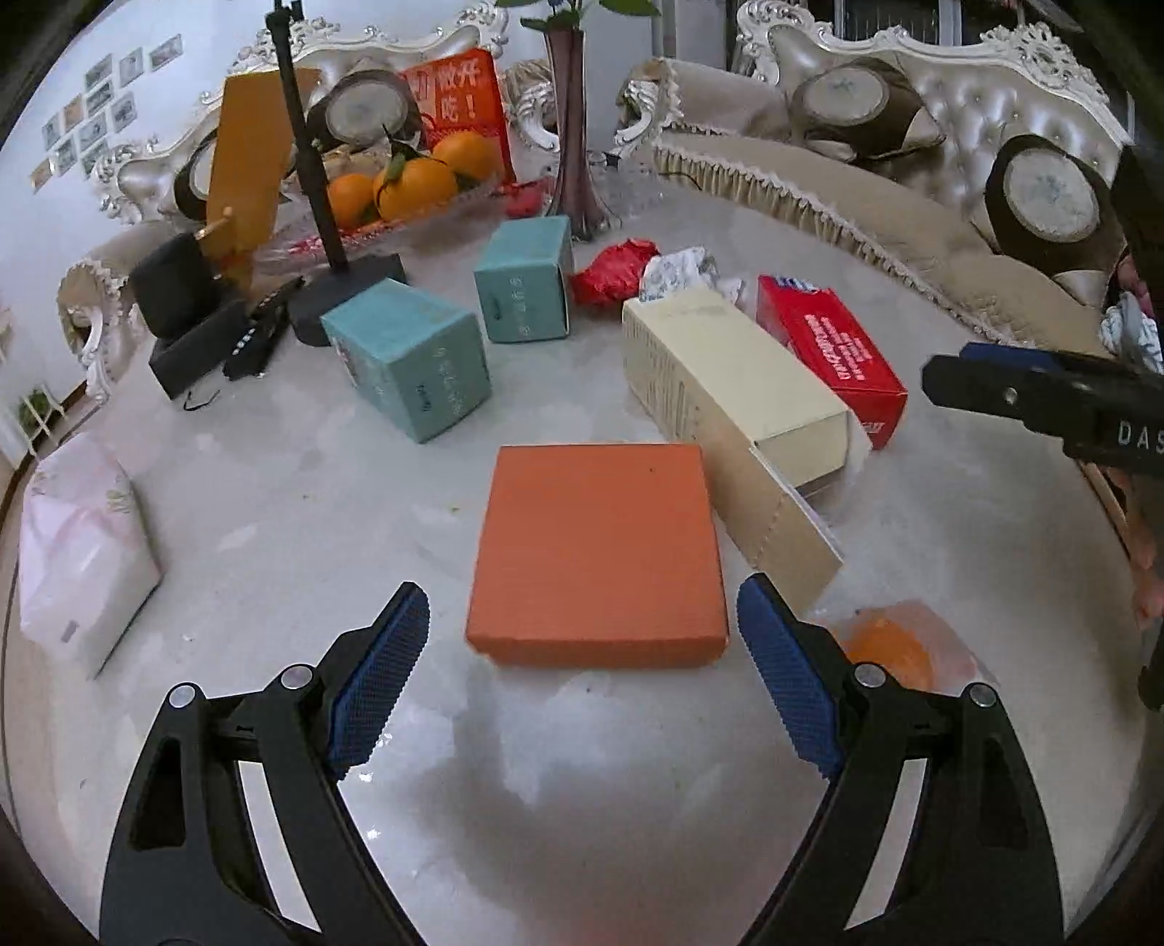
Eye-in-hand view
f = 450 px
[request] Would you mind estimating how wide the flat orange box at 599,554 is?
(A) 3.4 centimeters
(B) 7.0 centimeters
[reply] B
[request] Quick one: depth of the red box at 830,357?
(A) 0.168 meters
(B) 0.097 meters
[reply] A
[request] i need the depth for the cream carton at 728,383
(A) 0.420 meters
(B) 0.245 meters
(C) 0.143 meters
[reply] C
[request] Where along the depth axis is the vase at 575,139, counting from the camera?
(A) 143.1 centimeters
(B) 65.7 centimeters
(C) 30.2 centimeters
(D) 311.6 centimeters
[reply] C
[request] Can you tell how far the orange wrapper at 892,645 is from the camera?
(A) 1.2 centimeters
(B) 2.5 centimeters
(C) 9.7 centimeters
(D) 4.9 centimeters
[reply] C
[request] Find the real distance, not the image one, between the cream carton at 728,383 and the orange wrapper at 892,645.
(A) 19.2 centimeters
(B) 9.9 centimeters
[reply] B
